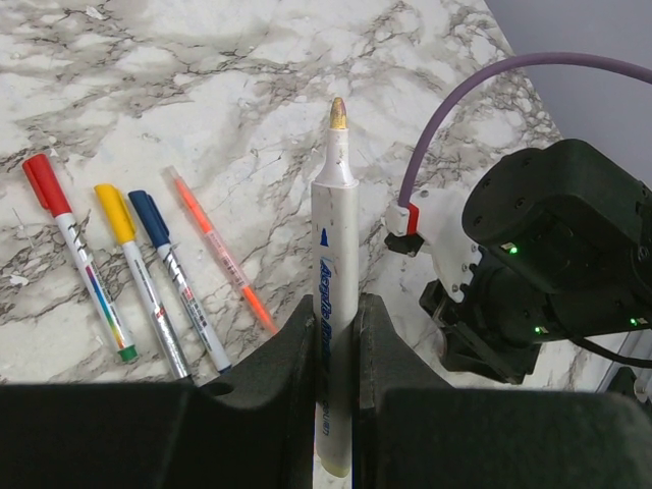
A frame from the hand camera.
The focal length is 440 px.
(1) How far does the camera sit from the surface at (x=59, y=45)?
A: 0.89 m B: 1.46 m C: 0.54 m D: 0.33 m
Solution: D
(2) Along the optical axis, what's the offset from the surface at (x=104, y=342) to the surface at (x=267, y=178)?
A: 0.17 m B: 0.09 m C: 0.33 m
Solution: B
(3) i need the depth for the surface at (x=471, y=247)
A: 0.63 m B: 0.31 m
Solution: B
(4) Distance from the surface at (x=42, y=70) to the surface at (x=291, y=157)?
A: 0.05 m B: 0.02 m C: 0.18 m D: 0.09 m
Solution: C
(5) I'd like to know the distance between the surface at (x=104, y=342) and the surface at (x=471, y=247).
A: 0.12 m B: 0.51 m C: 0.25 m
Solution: C
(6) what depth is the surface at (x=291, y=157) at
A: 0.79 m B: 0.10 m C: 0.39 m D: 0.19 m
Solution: C
